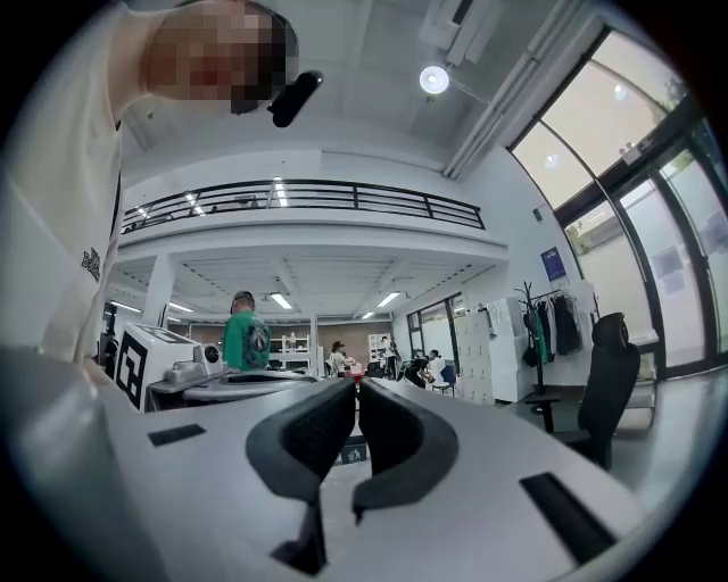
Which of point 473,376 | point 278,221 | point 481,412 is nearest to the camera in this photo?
point 481,412

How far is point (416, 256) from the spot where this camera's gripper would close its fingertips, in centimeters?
240.3

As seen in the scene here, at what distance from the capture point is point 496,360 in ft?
7.46

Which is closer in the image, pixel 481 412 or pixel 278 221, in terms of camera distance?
pixel 481 412

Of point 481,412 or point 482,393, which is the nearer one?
point 481,412

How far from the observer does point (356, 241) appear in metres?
2.01

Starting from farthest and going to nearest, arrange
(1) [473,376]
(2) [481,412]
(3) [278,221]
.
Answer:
(1) [473,376] → (3) [278,221] → (2) [481,412]

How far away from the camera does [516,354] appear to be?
196.4cm

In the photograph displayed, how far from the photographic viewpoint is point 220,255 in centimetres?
179.2

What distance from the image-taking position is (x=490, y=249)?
2497 millimetres

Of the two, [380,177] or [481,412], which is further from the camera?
[380,177]

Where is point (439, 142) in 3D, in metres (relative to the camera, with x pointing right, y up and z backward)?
(1.920, 3.724, -3.297)

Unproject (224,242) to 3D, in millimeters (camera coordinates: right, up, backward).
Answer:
(-1662, 580, -1697)

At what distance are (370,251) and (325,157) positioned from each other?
2606 mm

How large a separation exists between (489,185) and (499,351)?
3206 mm

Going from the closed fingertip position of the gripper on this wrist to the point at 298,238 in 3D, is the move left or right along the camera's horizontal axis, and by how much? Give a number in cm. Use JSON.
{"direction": "left", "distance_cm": 74.5}

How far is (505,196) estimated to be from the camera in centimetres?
243.1

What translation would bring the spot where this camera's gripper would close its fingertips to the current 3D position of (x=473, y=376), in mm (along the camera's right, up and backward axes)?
(2068, -1550, -2572)

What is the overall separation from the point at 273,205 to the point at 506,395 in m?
4.59

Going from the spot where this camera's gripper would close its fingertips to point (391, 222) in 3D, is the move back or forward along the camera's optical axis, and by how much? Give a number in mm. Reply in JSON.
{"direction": "forward", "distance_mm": 2000}

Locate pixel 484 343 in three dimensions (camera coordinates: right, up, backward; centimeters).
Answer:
(211.8, -93.0, -257.6)

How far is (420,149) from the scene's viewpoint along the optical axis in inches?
129.37

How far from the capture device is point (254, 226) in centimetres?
182.8

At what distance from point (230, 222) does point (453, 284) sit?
4.51 meters

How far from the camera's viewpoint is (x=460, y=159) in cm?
300.8

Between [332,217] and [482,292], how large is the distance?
10.579 feet

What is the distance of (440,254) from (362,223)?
1195mm
